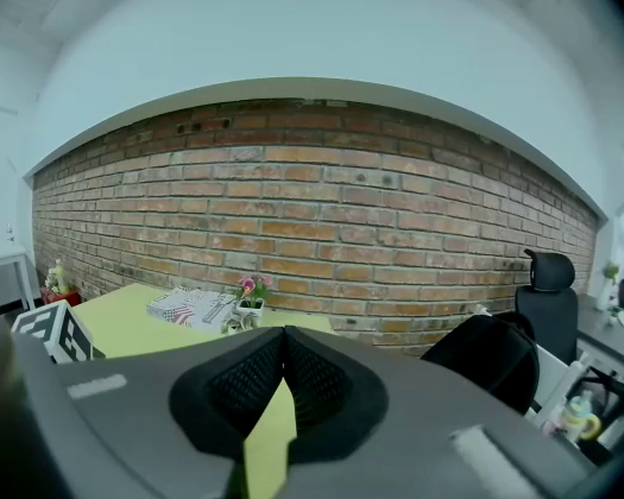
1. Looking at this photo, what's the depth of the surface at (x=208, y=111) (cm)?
roughly 46.6 centimeters
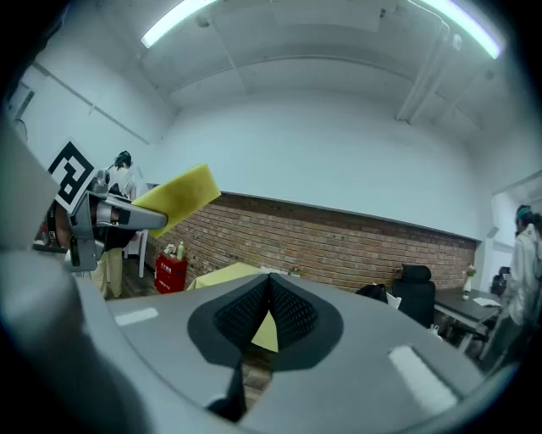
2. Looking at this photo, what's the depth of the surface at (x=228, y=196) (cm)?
roughly 141.6 centimeters
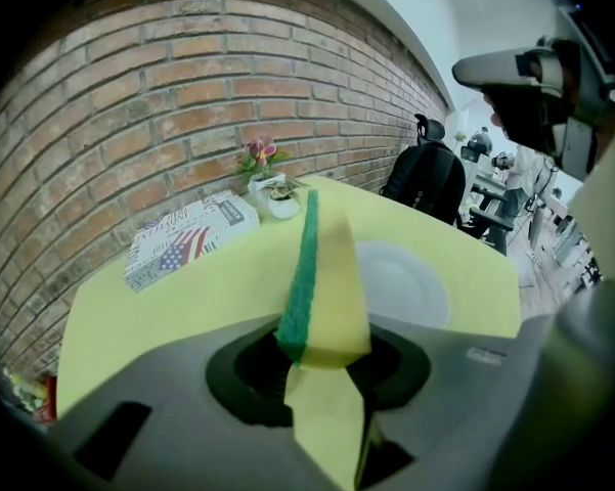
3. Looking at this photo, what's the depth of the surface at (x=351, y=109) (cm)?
roughly 45.5 centimeters
